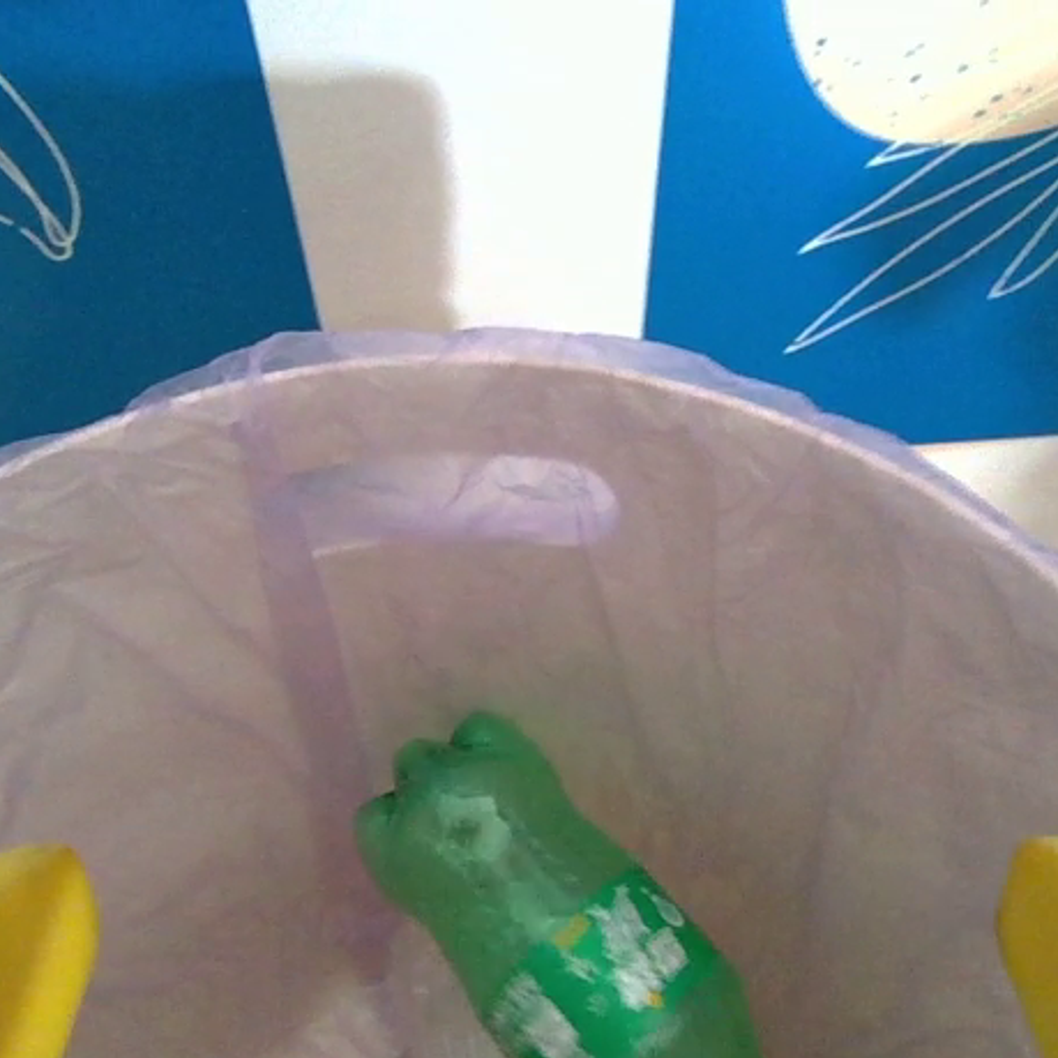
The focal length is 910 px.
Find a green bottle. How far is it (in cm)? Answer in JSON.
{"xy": [598, 985], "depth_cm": 20.6}
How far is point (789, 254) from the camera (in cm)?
33.4
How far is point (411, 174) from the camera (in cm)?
29.8
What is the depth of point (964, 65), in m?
0.28
